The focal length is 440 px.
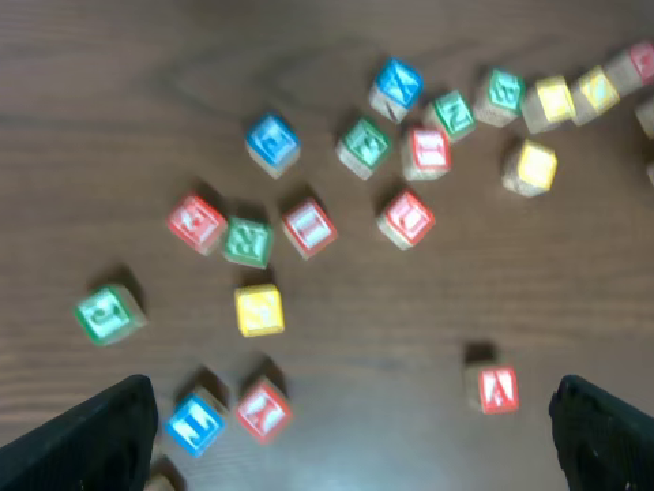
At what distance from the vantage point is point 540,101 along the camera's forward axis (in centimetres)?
36.9

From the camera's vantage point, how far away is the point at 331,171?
1.218 feet

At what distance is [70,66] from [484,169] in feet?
1.15

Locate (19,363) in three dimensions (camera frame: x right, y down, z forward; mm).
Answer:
(-221, 85, 329)

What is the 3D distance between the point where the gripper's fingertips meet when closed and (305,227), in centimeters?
24.4

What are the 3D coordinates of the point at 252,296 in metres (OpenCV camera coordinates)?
(-0.053, 0.037, 0.323)

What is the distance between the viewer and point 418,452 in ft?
1.16

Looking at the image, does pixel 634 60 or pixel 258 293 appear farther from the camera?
pixel 634 60

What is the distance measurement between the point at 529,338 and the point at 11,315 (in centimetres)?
40.8

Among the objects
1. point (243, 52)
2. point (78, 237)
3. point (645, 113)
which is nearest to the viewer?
point (78, 237)

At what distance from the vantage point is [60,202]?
344 millimetres

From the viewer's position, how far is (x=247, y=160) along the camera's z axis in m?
0.36

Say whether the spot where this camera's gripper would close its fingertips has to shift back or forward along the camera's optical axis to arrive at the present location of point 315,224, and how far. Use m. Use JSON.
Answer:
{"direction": "forward", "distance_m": 0.239}

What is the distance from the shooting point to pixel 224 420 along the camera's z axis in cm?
31.2

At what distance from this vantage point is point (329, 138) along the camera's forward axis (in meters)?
0.37

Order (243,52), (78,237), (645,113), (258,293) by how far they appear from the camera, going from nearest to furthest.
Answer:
(258,293)
(78,237)
(243,52)
(645,113)

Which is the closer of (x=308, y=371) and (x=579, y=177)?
(x=308, y=371)

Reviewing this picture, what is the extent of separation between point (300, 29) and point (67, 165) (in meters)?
0.22

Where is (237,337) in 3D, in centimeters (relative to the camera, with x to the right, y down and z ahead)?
(-6.9, 7.1, 34.8)

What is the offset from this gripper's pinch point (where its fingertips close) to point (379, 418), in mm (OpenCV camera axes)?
(38, 105, 258)

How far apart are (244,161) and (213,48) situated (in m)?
0.10

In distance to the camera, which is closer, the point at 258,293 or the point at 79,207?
the point at 258,293

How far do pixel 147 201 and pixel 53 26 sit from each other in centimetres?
15.9

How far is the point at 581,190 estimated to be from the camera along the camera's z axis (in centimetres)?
39.7

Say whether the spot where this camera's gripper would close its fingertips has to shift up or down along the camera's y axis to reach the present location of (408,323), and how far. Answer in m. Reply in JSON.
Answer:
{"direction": "down", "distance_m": 0.031}

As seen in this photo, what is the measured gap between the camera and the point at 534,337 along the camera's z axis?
0.38 m

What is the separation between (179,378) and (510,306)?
0.909 ft
